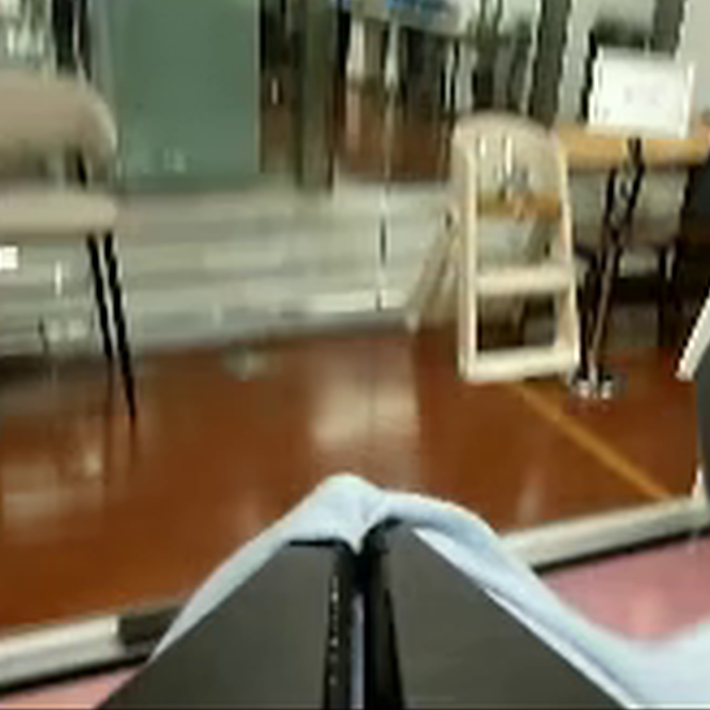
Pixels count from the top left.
how far apart pixel x=677, y=590 and pixel x=110, y=647
I need it in cm.
Answer: about 70 cm
Give the depth of pixel x=668, y=599 relative to the camera. I need it in cm.
Answer: about 130 cm
Estimate depth: pixel x=534, y=564. I need it in cm.
Answer: about 134 cm
Where along the depth axis is pixel x=616, y=538, counting from the camera in cm?
Answer: about 139 cm
I want to know how far pixel x=608, y=569 is from the camera. I need it in cm.
Answer: about 135 cm
Is pixel x=573, y=534 farther from the camera than pixel x=110, y=647, or is it the other way around?
Answer: pixel x=573, y=534
Check: pixel x=677, y=590 nearer than 190 cm to camera?
Answer: yes
